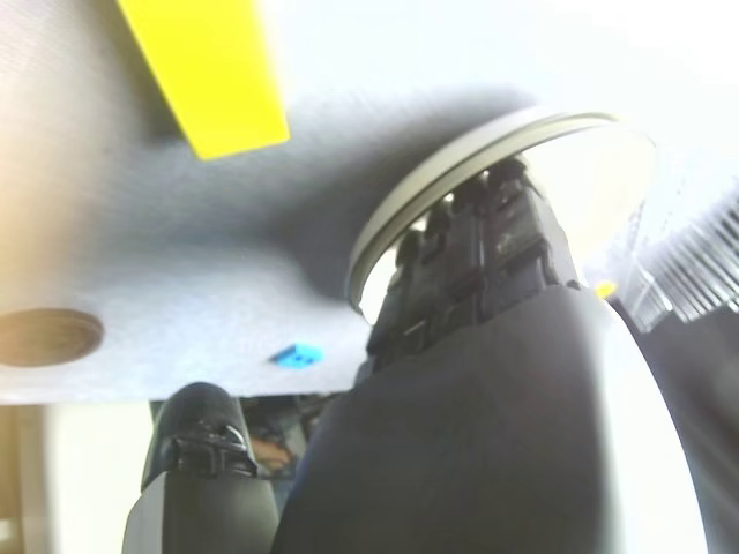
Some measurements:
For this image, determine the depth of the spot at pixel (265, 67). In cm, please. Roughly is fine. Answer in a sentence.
I'd say 10 centimetres.

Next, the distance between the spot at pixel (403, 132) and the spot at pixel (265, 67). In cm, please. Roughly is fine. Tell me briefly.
Best guess: 7 centimetres.

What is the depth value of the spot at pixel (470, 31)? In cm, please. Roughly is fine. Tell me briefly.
Looks like 14 centimetres.

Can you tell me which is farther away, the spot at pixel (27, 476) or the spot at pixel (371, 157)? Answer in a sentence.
The spot at pixel (27, 476), it's more distant.

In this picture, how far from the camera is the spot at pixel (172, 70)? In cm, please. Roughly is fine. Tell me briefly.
About 10 centimetres.

